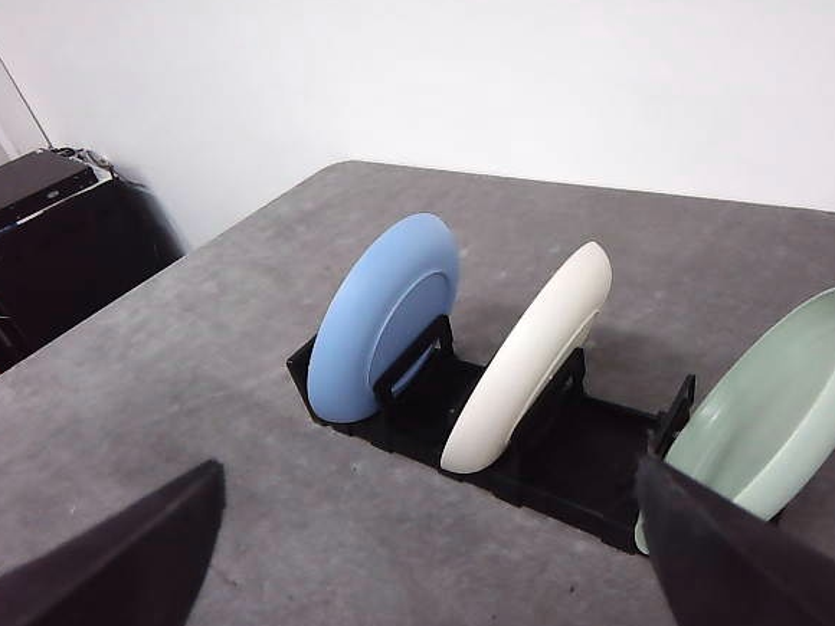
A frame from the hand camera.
- How long is it, the white plate at column 554, row 324?
A. 17.4 cm B. 8.8 cm
- A
- From the camera, how far is the round blue plate at column 400, row 285?
A. 49.1 cm B. 28.2 cm
- A
